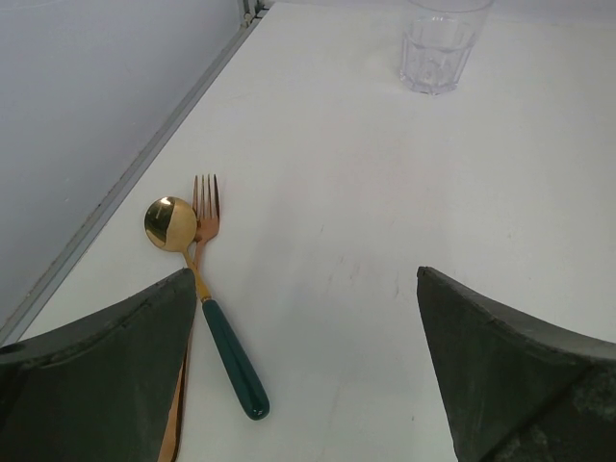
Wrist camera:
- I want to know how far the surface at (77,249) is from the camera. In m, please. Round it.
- Approximately 0.33 m.
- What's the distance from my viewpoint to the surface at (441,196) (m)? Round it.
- It's 0.32 m away.
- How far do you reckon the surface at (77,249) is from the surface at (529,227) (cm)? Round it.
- That's roughly 38 cm.
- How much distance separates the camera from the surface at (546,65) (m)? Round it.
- 0.43 m or so.
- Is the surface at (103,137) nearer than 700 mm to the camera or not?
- Yes.
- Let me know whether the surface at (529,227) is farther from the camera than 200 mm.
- Yes.
